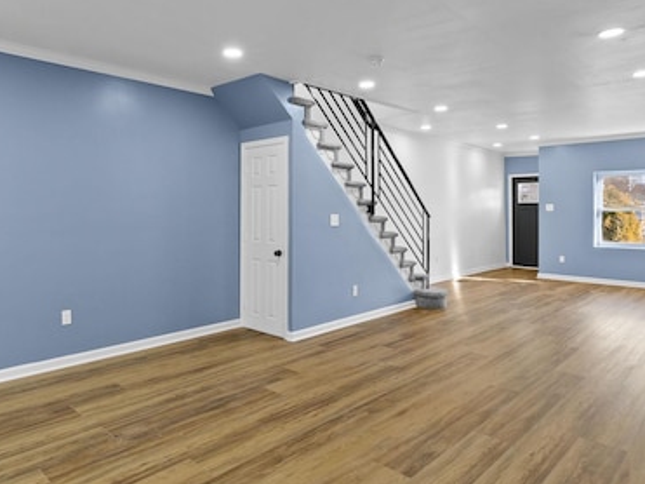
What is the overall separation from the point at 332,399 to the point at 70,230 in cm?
268

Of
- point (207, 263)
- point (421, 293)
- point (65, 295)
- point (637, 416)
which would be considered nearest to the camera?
point (637, 416)

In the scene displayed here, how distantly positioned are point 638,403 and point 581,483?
142cm

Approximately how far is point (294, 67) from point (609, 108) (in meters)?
4.39

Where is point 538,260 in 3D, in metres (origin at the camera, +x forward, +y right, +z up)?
(10.66, 4.60, -0.35)

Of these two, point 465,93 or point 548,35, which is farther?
point 465,93

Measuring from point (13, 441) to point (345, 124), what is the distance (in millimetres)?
5423

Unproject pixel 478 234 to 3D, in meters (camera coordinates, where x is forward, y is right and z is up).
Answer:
(10.31, 3.25, 0.20)

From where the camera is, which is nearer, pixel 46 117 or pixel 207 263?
pixel 46 117

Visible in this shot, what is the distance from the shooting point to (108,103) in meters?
4.25

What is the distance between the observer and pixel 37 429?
291cm

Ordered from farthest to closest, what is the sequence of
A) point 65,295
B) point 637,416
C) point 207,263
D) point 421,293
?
1. point 421,293
2. point 207,263
3. point 65,295
4. point 637,416

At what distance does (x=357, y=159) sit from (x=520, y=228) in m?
5.83

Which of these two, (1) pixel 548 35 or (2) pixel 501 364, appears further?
(2) pixel 501 364

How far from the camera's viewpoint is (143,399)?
3.41m

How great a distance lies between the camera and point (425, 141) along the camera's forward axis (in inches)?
342

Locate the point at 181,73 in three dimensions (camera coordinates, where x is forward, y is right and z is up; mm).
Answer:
(4498, -1411, 1670)

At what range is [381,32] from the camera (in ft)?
11.7

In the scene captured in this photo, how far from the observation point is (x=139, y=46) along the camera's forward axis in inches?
146

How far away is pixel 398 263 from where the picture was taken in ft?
22.1

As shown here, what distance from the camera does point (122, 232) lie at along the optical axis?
4396 mm

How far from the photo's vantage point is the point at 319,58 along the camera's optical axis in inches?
164

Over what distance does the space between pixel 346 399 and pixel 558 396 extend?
1569 mm
